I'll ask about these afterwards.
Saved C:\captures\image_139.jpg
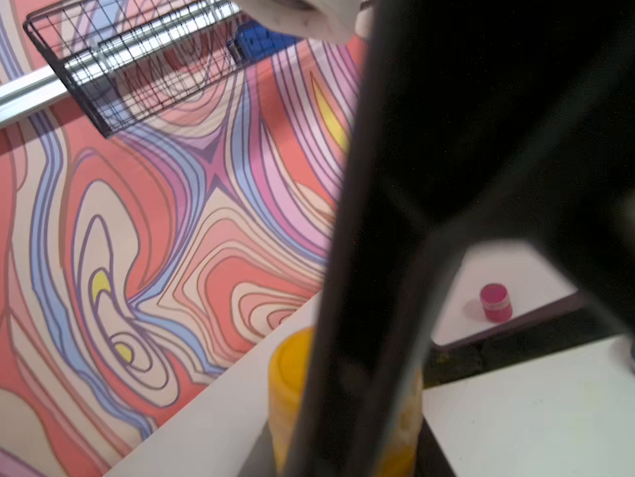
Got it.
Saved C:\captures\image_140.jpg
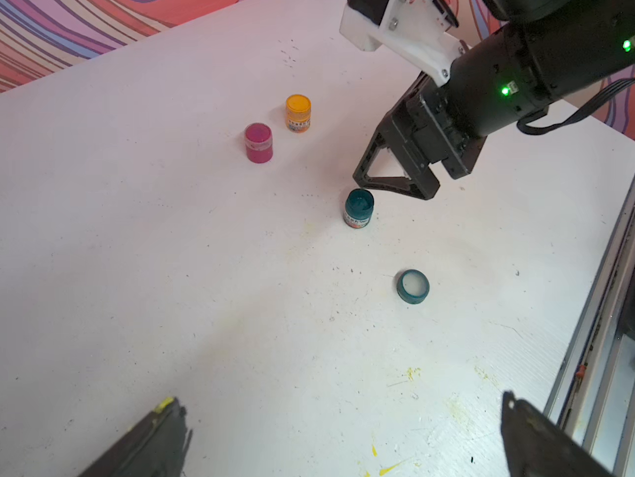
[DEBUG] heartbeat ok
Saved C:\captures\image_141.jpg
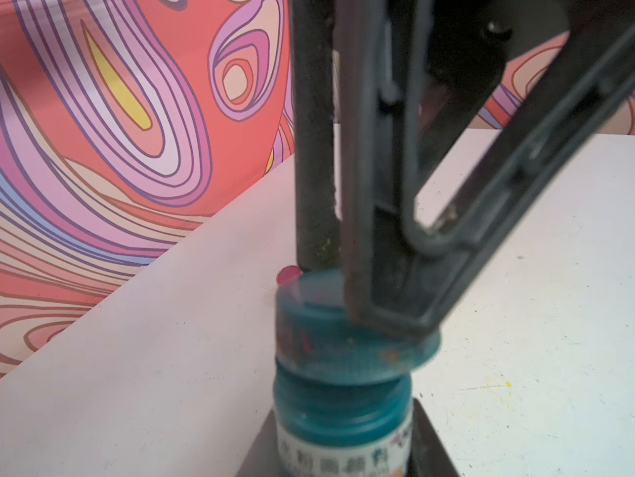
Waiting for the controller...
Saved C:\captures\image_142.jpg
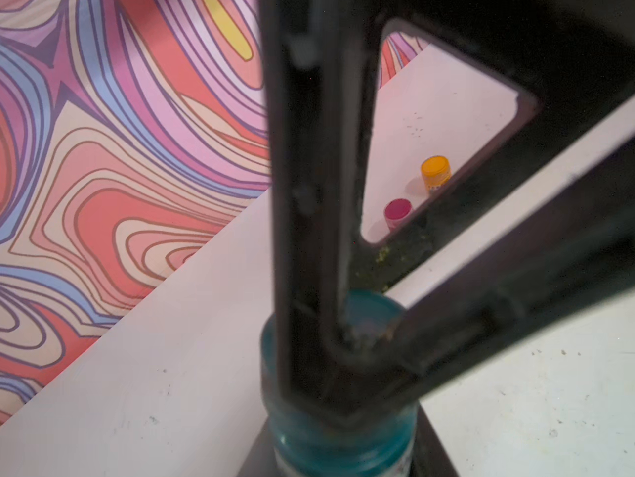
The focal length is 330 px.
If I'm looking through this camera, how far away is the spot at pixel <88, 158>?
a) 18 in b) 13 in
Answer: a)
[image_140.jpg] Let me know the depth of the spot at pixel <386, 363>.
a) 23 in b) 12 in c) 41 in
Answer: b)
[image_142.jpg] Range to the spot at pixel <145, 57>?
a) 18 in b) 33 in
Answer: a)
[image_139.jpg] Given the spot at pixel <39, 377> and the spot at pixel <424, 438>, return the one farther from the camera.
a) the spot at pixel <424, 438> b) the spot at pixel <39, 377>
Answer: b)
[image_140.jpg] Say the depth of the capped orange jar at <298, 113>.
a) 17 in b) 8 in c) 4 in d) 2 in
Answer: a)
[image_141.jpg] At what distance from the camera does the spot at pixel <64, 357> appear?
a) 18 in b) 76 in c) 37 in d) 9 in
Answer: a)
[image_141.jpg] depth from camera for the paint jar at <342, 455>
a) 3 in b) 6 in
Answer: a)
